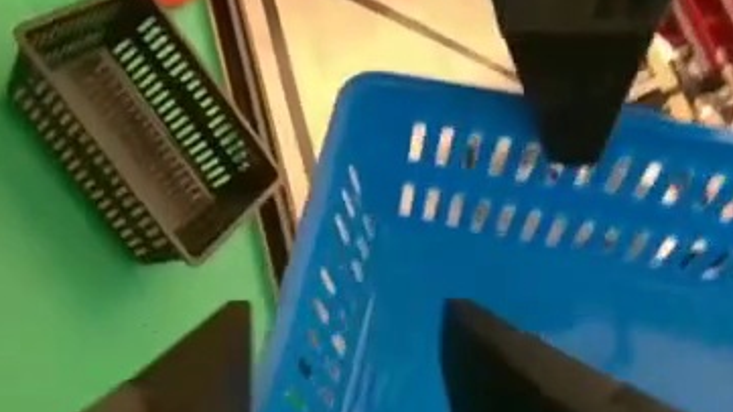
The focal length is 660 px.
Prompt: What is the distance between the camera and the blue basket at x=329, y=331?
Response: I'd estimate 16.4 centimetres.

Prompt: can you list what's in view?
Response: there's a big blue basket, a smaller dark basket, a green surface, black gripper parts and some blurry clutter in the top right corner.

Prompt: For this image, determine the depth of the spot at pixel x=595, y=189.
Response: Estimated at 18.0 centimetres.

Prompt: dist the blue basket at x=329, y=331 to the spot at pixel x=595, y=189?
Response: 7.9 centimetres

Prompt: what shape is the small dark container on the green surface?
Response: it's a rectangular box shape with an open top.

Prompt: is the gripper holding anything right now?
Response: nothing that i can see

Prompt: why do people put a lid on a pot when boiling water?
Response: to keep the heat in so it boils faster

